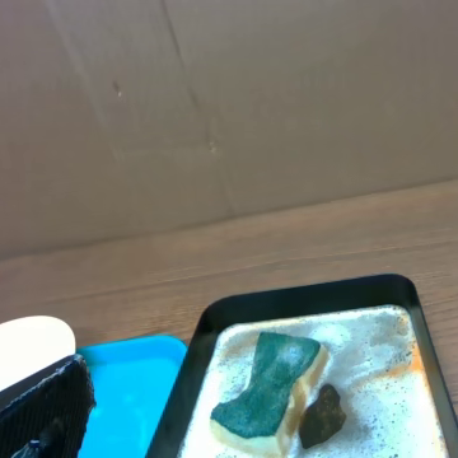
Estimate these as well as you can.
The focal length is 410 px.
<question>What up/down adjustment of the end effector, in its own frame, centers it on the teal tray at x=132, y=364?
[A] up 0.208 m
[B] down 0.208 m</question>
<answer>B</answer>
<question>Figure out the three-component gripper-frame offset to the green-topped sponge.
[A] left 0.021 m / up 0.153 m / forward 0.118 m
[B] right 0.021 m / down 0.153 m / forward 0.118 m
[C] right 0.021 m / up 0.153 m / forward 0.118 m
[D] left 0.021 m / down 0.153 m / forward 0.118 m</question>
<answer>D</answer>
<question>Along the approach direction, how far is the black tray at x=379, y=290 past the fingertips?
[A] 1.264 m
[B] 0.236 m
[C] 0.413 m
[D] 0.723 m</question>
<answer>B</answer>
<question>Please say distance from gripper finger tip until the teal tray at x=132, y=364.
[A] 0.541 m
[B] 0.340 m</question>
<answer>B</answer>
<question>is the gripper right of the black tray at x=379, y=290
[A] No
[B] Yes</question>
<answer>A</answer>
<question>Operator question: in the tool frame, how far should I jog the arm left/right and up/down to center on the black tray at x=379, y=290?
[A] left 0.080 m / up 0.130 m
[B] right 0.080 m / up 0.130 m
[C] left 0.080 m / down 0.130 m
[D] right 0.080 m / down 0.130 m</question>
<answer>D</answer>
